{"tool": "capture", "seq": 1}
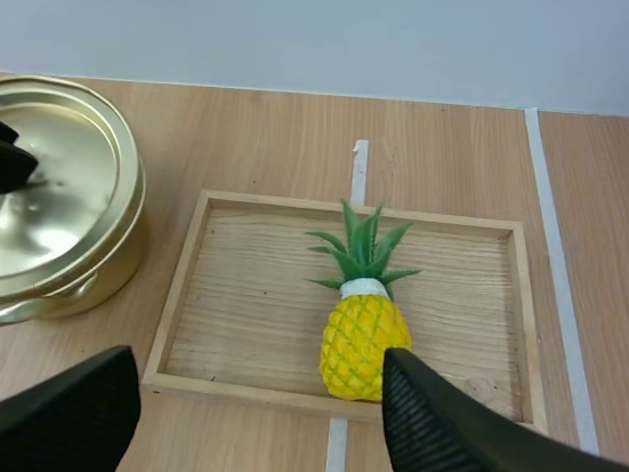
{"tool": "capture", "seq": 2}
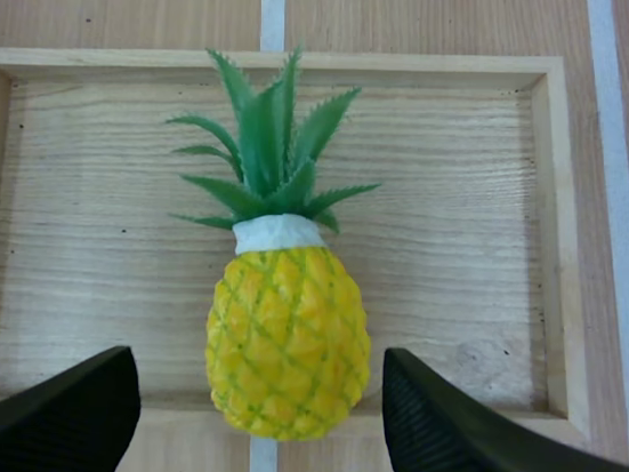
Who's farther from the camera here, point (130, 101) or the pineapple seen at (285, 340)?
point (130, 101)
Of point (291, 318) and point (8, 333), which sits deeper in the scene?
point (8, 333)
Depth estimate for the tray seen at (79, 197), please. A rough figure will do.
about 0.20 metres
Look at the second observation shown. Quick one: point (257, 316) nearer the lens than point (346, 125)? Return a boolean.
true
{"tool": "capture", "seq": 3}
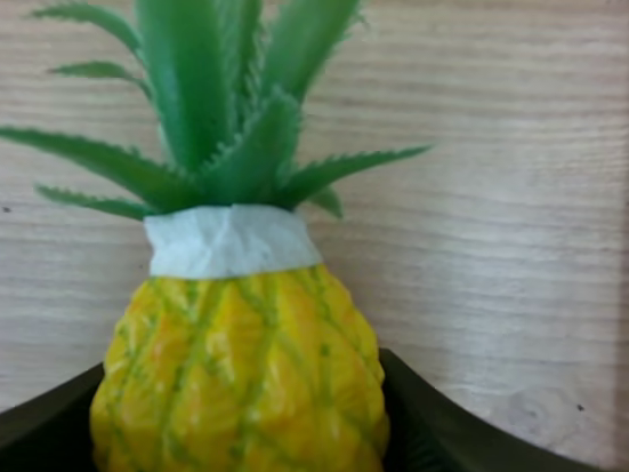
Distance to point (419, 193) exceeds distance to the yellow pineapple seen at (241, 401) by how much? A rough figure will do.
about 0.06 metres
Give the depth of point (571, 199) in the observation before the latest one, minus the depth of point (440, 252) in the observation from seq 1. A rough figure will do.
-0.17 metres
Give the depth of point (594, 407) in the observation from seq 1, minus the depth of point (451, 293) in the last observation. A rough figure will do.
0.17 metres
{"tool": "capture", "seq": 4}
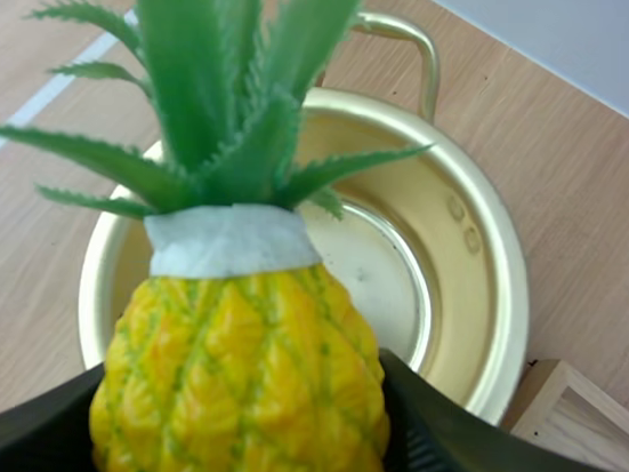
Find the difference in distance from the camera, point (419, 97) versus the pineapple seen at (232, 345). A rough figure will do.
about 0.19 metres
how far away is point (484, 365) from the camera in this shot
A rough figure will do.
about 0.15 metres
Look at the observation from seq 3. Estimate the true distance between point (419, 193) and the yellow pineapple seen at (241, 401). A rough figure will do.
about 0.08 metres
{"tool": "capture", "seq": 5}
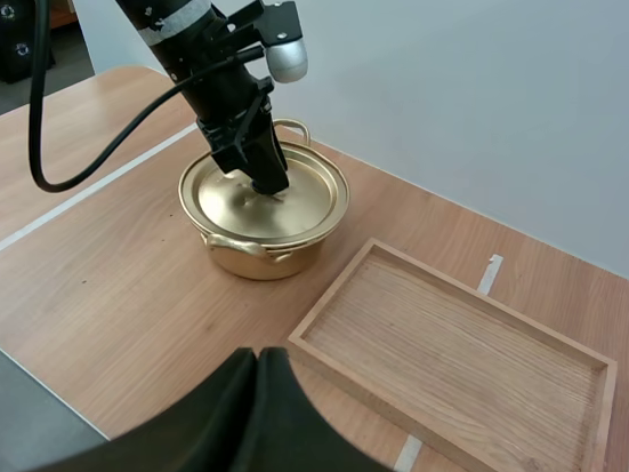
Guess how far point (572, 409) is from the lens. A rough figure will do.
about 0.38 metres
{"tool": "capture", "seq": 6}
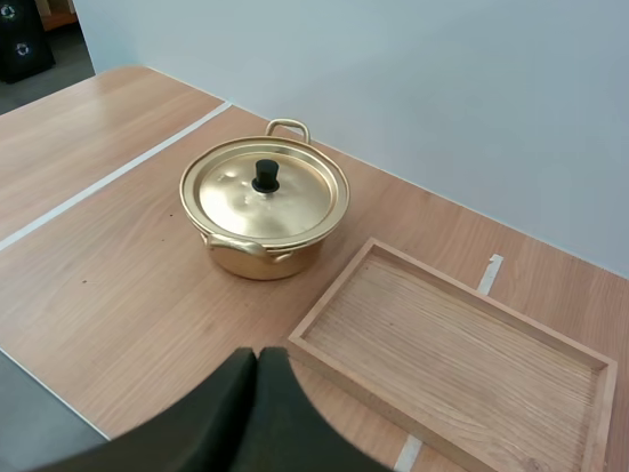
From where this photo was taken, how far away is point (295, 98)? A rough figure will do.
about 0.62 metres
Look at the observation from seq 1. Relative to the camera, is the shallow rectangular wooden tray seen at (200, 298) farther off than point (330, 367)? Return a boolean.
true
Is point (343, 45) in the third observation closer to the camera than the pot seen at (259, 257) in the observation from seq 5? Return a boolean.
true
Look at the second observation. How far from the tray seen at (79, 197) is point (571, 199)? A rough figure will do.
about 0.21 metres
